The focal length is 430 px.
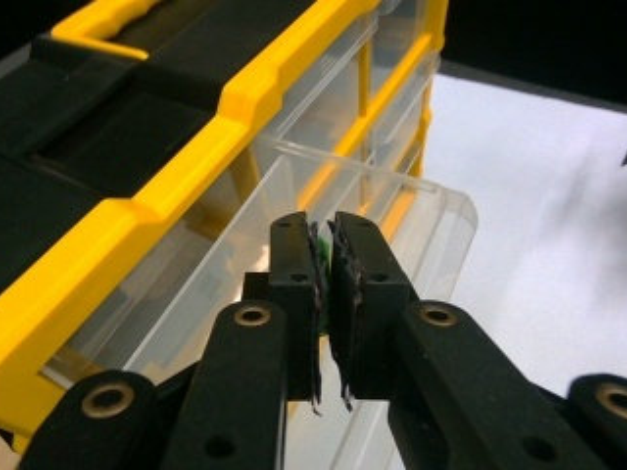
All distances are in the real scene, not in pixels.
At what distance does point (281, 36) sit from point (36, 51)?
141 mm

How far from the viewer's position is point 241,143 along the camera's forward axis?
172 millimetres

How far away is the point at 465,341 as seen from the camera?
0.228 ft

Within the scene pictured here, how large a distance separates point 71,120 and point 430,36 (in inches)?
11.88

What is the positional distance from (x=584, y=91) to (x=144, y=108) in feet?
5.37

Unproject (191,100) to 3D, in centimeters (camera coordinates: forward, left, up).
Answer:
(18.3, 5.4, 5.9)

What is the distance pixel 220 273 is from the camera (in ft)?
0.54

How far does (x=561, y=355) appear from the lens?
1.354 ft

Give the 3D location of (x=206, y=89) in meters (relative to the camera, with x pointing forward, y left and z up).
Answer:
(0.178, 0.046, 0.062)

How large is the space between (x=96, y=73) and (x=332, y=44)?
11.6 centimetres

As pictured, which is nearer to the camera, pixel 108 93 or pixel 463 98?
pixel 108 93

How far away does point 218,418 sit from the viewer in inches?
2.03

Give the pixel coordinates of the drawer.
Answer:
[426, 247]

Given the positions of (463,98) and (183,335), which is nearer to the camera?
(183,335)

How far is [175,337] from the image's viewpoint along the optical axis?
15.0 centimetres

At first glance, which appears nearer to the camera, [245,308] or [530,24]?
[245,308]

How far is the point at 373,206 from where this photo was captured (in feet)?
0.59

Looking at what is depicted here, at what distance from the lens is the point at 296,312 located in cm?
8.1
